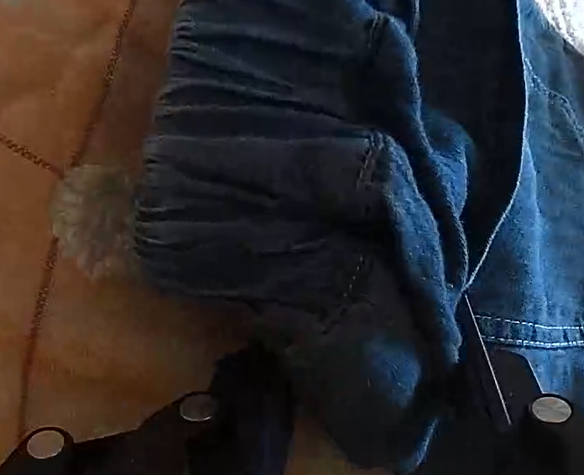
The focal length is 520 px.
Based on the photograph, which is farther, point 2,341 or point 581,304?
point 581,304

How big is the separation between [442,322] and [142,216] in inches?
2.04

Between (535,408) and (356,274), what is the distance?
0.119ft

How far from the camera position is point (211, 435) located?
0.077m

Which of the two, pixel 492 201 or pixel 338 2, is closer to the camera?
pixel 338 2

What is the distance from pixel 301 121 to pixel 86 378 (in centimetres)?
6.4

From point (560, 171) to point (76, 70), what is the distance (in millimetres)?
155

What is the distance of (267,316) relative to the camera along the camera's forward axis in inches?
3.43

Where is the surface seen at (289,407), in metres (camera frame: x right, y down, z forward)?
(-0.001, 0.032, 0.093)

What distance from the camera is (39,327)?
91mm

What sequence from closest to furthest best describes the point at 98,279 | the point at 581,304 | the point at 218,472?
the point at 218,472 → the point at 98,279 → the point at 581,304

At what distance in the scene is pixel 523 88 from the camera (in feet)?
0.355

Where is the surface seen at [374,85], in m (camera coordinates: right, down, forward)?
(0.014, -0.025, 0.083)

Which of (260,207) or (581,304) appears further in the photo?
(581,304)

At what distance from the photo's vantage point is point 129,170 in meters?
0.104

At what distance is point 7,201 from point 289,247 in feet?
0.189

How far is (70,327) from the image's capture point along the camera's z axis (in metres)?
0.094

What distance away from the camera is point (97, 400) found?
0.094 m

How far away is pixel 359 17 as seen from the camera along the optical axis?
0.272 feet

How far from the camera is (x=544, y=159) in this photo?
0.160 meters

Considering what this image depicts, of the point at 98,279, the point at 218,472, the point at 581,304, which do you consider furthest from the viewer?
the point at 581,304

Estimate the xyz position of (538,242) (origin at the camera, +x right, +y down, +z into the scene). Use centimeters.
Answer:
(7.3, 0.2, 14.2)
